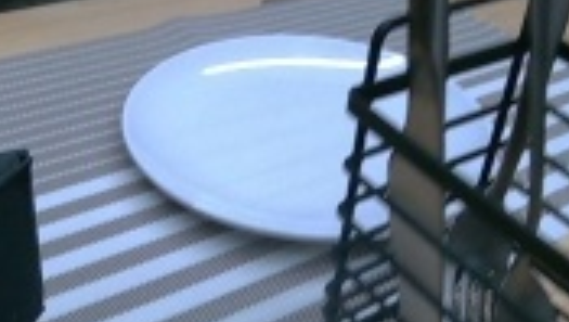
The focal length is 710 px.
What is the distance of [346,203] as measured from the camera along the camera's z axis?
0.696 ft

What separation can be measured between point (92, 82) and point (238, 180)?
13.6cm

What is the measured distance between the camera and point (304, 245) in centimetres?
33.3

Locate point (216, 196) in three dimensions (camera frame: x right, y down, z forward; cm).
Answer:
(-3.2, 1.6, 32.5)

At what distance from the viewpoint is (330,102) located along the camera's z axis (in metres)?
0.429

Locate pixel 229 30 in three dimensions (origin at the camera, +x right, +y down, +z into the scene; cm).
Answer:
(-4.1, -9.5, 51.0)

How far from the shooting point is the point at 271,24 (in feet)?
1.731

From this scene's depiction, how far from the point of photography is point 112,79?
1.443ft

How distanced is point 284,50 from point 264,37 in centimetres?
1.5

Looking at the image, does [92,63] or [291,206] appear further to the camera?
[92,63]

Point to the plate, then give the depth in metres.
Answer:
(258,128), 0.401 metres

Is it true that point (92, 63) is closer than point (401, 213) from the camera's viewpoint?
No

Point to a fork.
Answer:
[482,281]

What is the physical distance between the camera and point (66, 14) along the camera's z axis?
0.517 m

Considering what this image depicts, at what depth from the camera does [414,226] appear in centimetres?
19.5

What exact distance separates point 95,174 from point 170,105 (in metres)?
0.066

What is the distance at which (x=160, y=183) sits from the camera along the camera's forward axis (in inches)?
12.87

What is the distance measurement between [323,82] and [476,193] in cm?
29.6

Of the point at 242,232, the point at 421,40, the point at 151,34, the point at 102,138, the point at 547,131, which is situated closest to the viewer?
the point at 421,40
